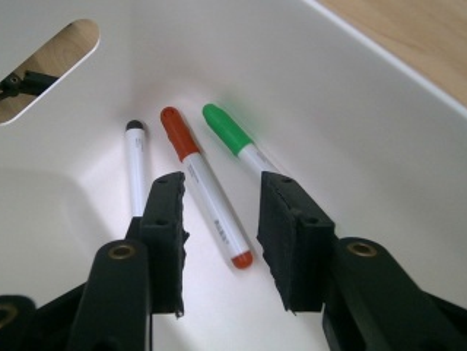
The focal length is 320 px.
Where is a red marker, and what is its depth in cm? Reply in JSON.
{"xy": [199, 171], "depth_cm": 23.3}
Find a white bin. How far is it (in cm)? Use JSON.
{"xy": [8, 193], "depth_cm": 20.3}
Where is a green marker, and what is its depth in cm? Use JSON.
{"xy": [240, 142], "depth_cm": 22.9}
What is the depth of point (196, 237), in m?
0.23
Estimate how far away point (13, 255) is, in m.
0.19
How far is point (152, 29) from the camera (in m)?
0.20
